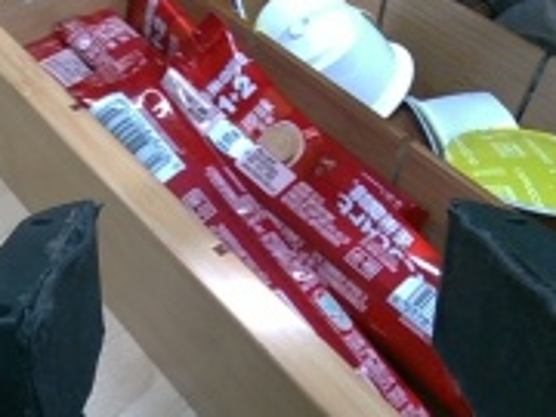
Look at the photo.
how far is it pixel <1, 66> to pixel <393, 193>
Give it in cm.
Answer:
12.9 cm.
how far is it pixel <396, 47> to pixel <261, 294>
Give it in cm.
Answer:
13.4 cm.
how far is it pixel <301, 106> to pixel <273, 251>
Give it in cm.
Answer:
6.0 cm.
